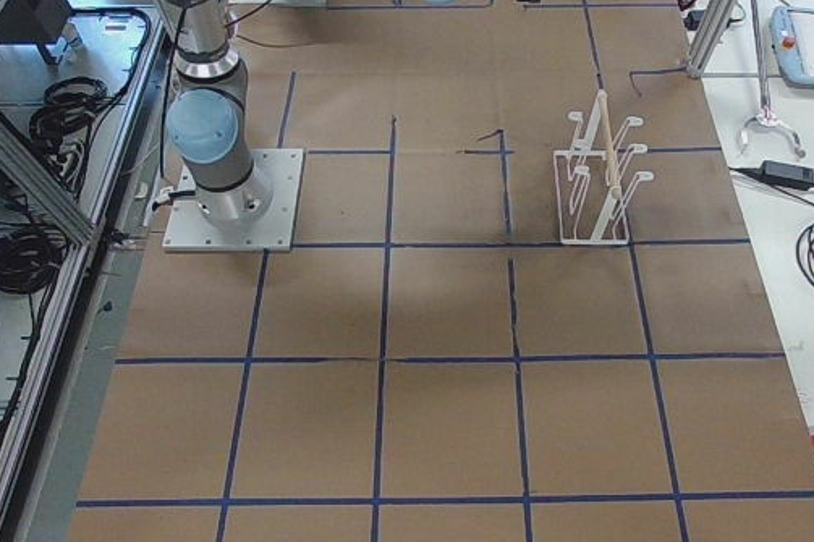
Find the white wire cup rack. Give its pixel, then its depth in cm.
(593, 196), 122.3 cm
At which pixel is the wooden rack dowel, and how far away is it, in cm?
(614, 191), 103.1 cm
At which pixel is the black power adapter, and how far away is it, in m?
(793, 175), 1.332 m
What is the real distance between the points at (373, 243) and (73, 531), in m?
0.681
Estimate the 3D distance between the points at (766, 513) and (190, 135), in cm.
111.9
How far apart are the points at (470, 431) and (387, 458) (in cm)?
14.3
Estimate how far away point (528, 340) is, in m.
1.078
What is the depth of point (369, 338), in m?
1.081
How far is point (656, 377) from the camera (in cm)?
103.7
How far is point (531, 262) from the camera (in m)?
1.156
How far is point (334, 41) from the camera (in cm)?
147.1
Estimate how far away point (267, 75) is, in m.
1.415
